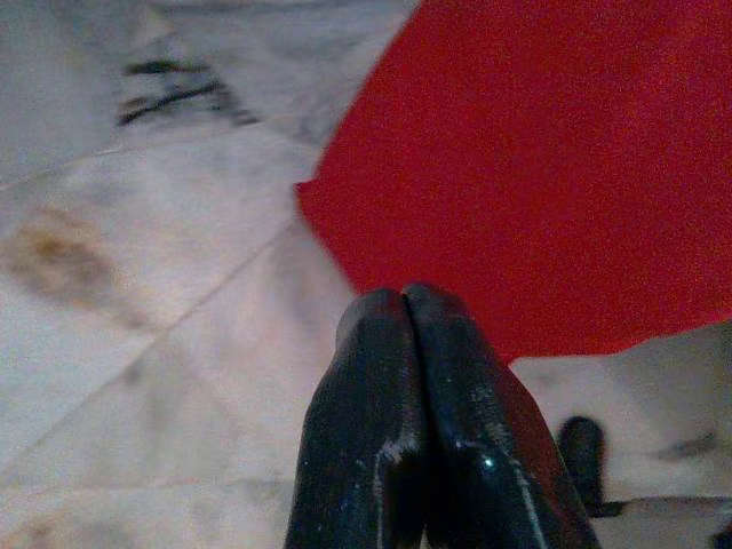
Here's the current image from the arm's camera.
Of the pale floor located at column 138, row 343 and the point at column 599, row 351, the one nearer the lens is the point at column 599, row 351.
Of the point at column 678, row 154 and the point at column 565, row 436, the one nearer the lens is the point at column 678, row 154.
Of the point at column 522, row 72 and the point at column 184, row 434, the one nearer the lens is the point at column 522, row 72.
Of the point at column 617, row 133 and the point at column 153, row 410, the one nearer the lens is the point at column 617, row 133.
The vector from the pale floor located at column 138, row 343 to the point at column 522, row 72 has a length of 59.4 cm.
